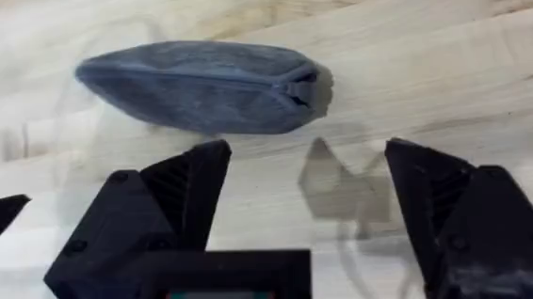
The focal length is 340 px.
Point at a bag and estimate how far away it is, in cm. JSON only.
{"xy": [203, 86], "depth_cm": 29.2}
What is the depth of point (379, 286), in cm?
30.9
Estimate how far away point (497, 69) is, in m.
0.298
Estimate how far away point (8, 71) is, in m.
0.471
